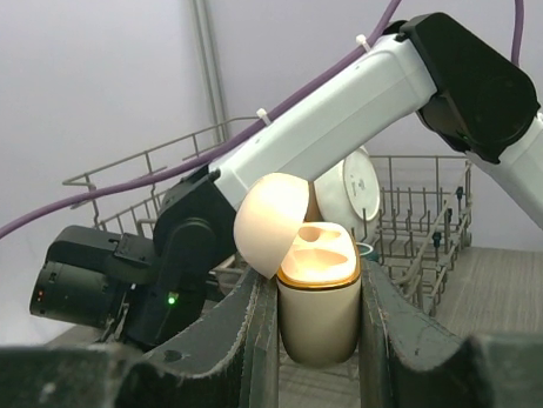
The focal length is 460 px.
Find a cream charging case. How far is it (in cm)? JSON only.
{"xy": [313, 256], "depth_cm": 12.1}
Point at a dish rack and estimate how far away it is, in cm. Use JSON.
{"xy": [413, 232], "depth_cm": 87.4}
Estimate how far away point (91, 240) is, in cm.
33.8
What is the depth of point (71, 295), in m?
0.328
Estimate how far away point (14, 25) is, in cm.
64.9
